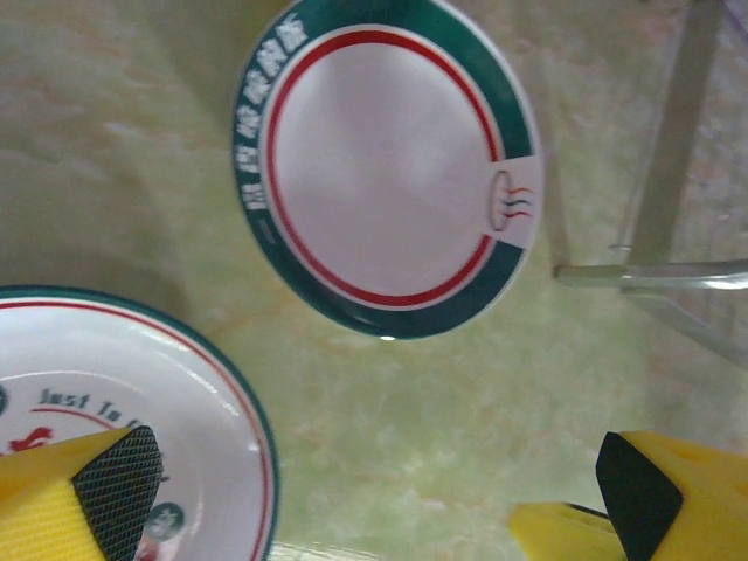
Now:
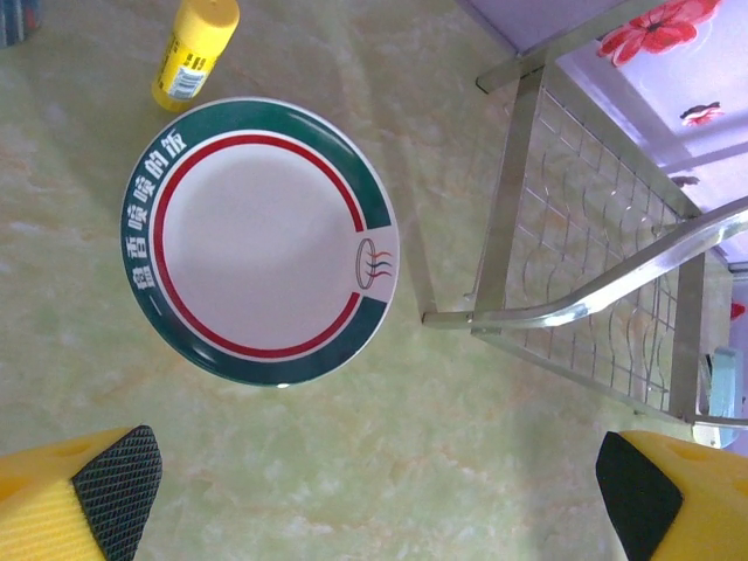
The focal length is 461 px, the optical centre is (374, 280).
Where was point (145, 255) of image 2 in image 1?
[257, 170]
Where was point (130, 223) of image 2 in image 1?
[240, 129]
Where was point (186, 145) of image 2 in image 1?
[306, 36]
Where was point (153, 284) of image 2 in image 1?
[264, 206]
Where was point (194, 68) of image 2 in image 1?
out of view
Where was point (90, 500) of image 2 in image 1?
on the gripper
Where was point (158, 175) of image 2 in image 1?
[273, 72]
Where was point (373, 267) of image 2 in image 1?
[509, 205]
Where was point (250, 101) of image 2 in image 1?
out of view
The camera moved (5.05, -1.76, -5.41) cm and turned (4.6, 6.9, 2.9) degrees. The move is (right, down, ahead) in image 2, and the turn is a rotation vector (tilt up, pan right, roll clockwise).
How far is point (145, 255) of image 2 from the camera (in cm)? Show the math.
Match in image 1: (257, 170)
Lens distortion: small
Corrected for the turn = (257, 170) rotated by (-4.6, -6.9, -2.9) degrees = (193, 213)
Parallax in x = 193 - 145 = 48 px
Pixels from centre = 193 - 374 = -181 px
Depth = (focal length * move right - pixels from centre * move ahead) / parallax = (461 * 5.05 - (-181) * (-5.41)) / 48 = (2328.05 - 979.21) / 48 = 1348.84 / 48 = 28.1 cm
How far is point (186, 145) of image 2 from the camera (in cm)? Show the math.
Match in image 1: (306, 36)
Lens distortion: small
Corrected for the turn = (306, 36) rotated by (-4.6, -6.9, -2.9) degrees = (240, 81)
Parallax in y = 81 - 145 = -64 px
Pixels from centre = 81 - 280 = -199 px
Depth = (focal length * move down - pixels from centre * move ahead) / parallax = (461 * (-1.76) - (-199) * (-5.41)) / (-64) = (-811.36 - 1076.59) / (-64) = -1887.95 / (-64) = 29.5 cm
